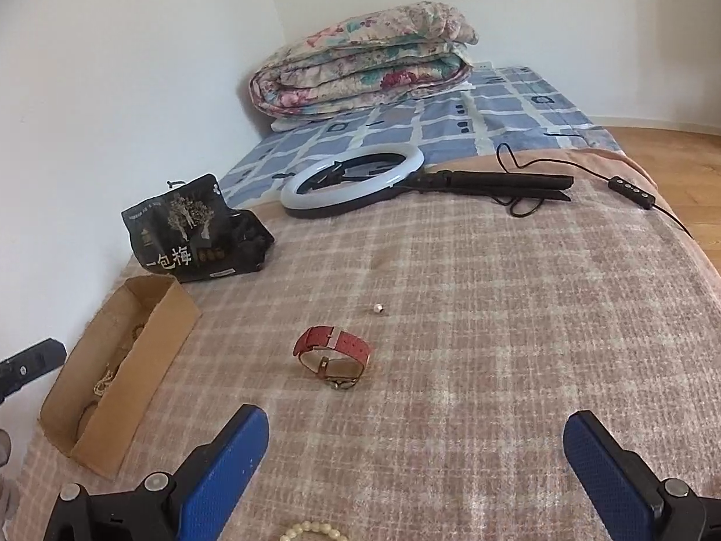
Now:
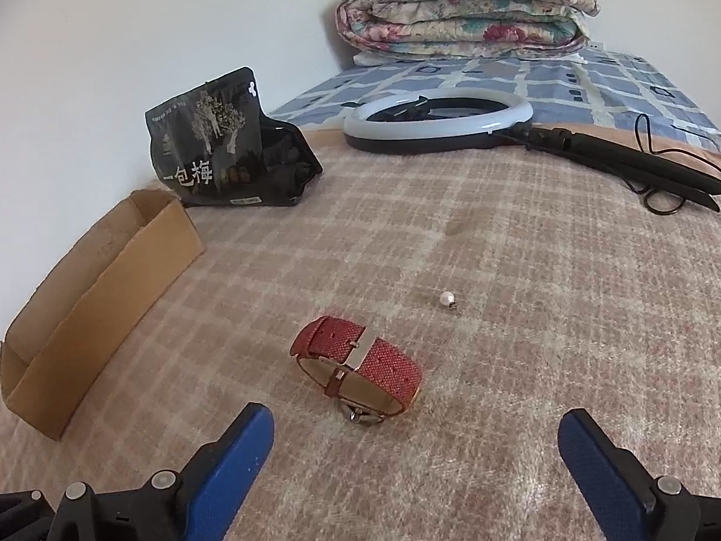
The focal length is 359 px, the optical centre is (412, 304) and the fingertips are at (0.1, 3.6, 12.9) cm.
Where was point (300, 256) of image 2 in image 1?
[278, 303]
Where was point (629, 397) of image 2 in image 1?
[498, 336]
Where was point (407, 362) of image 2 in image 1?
[360, 341]
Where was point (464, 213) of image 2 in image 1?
[381, 252]
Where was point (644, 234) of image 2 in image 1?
[506, 235]
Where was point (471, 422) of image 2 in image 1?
[404, 370]
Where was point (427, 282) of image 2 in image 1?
[364, 302]
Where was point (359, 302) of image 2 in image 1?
[325, 322]
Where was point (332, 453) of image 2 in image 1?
[330, 408]
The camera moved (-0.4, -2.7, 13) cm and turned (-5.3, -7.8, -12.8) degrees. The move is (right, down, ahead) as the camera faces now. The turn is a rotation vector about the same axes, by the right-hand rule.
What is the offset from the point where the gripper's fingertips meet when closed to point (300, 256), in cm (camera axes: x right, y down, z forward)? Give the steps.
In image 1: (278, 303)
Lens distortion: too large to triangulate
Depth ≈ 26.9 cm
Right of the camera ≈ -8.8 cm
Down from the camera ≈ -3.7 cm
Offset = (right, down, depth) - fingertips = (-8.8, -3.7, 26.9) - (0.1, 3.6, 12.9) = (-8.9, -7.3, 14.0) cm
Between the fingers? no
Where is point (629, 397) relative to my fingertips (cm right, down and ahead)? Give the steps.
In image 1: (498, 336)
Lens distortion: too large to triangulate
Depth ≈ 15.2 cm
Right of the camera ≈ 10.9 cm
Down from the camera ≈ 4.7 cm
Offset = (right, down, depth) - fingertips = (10.9, 4.7, 15.2) - (0.1, 3.6, 12.9) = (10.8, 1.1, 2.3) cm
Between the fingers? no
